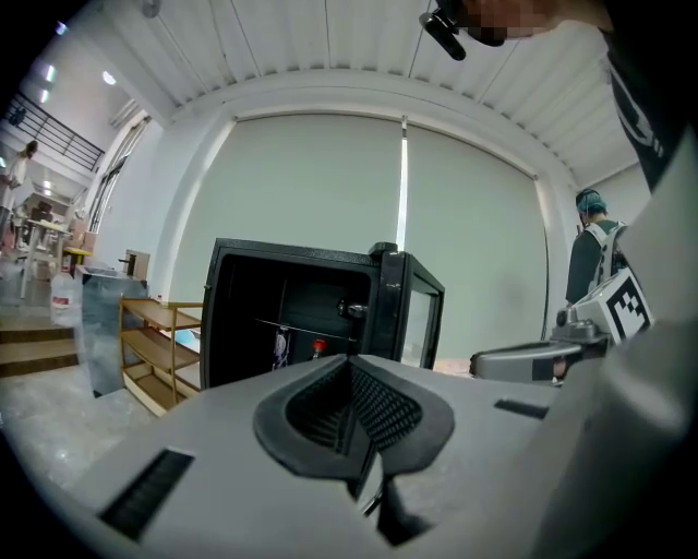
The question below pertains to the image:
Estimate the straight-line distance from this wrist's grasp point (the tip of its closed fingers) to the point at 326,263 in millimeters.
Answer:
206

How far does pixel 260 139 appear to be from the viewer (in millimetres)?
1165

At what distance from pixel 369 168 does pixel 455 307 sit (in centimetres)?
120.0

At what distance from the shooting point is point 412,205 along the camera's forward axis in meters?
1.098

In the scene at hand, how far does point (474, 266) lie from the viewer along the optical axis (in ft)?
3.467

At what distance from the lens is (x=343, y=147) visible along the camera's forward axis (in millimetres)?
1146

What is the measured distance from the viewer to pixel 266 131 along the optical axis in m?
1.175

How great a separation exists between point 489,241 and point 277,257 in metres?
1.515

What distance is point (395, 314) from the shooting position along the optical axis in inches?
8.66

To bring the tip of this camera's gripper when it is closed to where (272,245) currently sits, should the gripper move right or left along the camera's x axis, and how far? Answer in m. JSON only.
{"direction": "left", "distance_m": 0.155}

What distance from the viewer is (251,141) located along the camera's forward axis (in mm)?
1163

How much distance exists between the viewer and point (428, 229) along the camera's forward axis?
3.544ft

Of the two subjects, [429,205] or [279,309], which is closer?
[279,309]

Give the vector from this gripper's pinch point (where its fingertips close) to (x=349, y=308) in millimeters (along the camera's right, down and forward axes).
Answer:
(-4, 9, 217)

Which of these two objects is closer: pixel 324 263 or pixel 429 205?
pixel 324 263

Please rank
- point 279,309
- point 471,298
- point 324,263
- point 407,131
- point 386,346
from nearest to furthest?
1. point 386,346
2. point 324,263
3. point 279,309
4. point 471,298
5. point 407,131

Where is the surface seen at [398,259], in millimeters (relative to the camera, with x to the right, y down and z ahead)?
(73, -26, 231)

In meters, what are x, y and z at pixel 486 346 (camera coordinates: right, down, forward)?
(1.073, 0.534, 0.994)

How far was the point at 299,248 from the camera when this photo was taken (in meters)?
0.299

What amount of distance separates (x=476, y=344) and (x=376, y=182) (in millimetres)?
1412

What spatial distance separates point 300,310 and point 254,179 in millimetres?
1194

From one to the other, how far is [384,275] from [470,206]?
1410 millimetres

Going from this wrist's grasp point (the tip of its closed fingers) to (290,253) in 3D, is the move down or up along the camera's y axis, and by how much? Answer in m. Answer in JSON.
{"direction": "up", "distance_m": 0.097}

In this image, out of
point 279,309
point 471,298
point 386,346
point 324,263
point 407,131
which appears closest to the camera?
point 386,346

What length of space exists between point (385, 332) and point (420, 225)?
1.072 metres

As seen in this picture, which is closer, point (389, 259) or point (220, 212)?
point (389, 259)

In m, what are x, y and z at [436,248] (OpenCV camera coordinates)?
(0.625, -0.204, 1.067)
